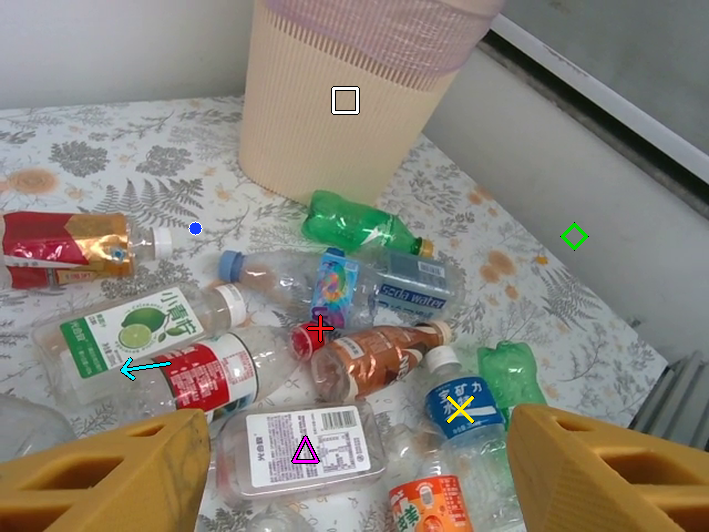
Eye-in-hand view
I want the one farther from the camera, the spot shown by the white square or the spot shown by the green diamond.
The spot shown by the green diamond

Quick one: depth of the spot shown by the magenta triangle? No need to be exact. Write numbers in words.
Thirty-three centimetres

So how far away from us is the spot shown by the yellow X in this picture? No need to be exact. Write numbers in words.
Thirty-eight centimetres

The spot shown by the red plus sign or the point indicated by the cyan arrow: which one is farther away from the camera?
The spot shown by the red plus sign

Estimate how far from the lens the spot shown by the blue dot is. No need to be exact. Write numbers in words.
Forty-nine centimetres

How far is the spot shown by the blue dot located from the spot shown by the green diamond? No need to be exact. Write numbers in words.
Sixty-eight centimetres

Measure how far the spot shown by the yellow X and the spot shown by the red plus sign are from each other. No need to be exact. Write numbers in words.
Fourteen centimetres

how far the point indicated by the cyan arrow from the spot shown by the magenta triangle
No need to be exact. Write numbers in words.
Fifteen centimetres

